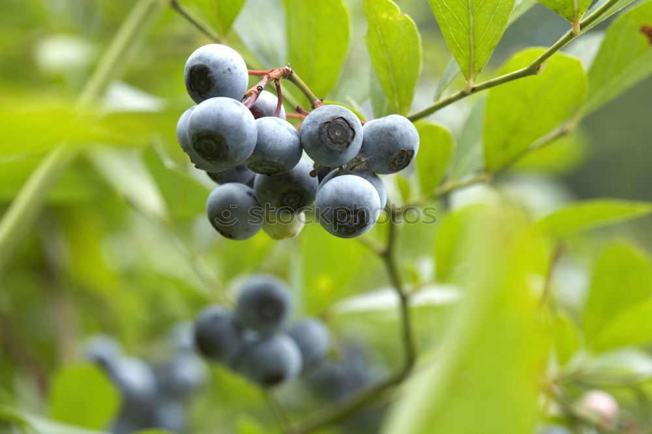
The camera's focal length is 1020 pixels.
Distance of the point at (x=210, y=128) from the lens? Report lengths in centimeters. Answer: Roughly 19.4 centimetres from the viewpoint.
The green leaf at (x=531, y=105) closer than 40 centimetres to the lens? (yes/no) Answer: Yes
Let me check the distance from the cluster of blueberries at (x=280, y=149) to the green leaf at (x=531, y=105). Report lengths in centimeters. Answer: About 7.8 centimetres.
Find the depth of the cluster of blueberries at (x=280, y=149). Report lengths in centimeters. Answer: I'd estimate 20.0 centimetres.
